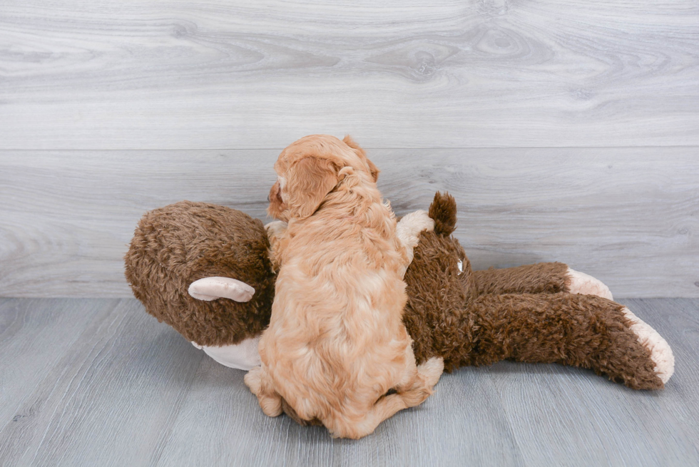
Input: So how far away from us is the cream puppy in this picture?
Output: 50.8 cm
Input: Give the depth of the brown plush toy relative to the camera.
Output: 61.0 cm
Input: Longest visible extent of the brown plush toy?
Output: 58.2 cm
